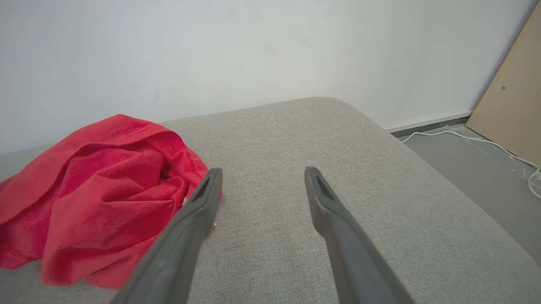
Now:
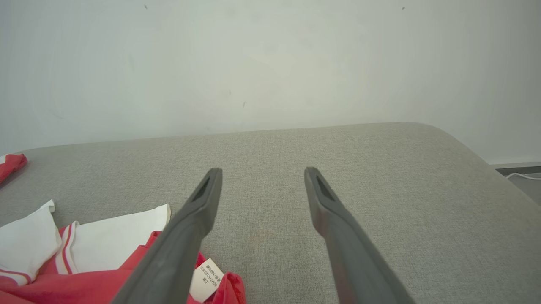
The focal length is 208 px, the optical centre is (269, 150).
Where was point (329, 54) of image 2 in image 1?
[236, 37]
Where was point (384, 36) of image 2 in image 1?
[284, 18]
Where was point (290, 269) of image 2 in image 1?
hidden
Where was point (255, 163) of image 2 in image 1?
hidden
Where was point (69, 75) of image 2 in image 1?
out of view
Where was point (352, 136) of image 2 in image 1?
[261, 114]
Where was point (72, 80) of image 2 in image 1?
out of view
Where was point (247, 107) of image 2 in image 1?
[161, 98]
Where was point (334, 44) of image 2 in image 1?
[239, 27]
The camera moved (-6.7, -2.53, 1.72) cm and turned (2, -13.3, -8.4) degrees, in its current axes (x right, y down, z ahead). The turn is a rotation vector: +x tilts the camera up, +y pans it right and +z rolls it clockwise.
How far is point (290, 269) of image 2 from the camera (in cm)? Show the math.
Same point in image 1: hidden, so can't triangulate
Depth ≈ 20.0 cm
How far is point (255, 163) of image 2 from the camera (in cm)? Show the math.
Same point in image 1: hidden, so can't triangulate
Depth ≈ 33.1 cm
